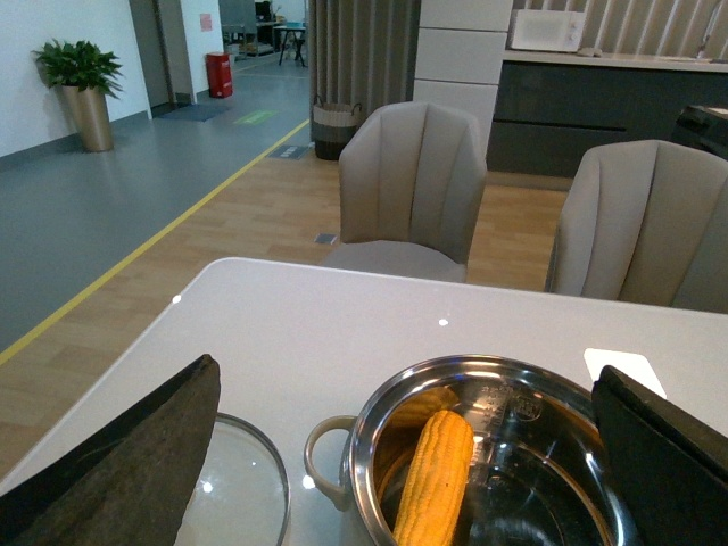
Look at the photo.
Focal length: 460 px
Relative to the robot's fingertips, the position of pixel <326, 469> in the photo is lower.
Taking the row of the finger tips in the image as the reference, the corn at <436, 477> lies below it.
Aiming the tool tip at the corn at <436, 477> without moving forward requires 4.9 centimetres right and 24.4 centimetres down.
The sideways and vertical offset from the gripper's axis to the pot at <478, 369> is 9.9 centimetres right and 21.5 centimetres down.
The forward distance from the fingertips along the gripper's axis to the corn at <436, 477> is 15.3 centimetres.
